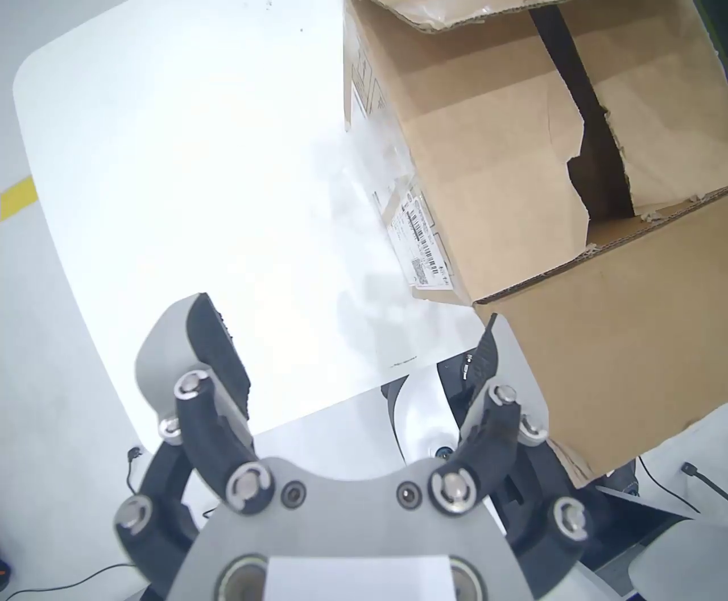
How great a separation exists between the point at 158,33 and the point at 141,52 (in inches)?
1.27

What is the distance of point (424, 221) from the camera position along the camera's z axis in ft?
0.689

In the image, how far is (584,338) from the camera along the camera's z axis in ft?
0.567

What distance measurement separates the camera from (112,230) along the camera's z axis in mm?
328

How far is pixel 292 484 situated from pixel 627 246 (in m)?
0.253

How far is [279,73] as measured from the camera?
32.4cm

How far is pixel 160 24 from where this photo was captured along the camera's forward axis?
31.2 centimetres

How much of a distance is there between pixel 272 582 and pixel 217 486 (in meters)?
0.024

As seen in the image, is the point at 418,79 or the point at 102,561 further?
the point at 102,561

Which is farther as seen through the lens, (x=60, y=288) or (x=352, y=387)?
(x=60, y=288)

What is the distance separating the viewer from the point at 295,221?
338 mm

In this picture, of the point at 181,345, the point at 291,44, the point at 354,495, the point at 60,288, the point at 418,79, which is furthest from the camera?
the point at 60,288

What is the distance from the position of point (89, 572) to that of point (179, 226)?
163.3cm

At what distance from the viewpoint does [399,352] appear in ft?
1.164

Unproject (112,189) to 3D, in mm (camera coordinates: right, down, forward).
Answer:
(-305, -146, 324)

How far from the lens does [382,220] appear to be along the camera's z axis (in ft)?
1.124

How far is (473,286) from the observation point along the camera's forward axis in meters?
0.189

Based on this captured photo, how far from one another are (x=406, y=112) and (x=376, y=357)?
26.4 cm

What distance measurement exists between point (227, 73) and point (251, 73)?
1.18 inches

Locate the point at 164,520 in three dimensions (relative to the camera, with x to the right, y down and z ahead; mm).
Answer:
(-47, 54, 63)

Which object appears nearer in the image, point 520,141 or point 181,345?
point 181,345

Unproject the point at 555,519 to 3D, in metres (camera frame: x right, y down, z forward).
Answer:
(0.049, 0.052, 0.061)

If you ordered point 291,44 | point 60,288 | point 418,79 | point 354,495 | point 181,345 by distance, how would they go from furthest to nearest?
point 60,288 > point 291,44 > point 418,79 > point 181,345 > point 354,495
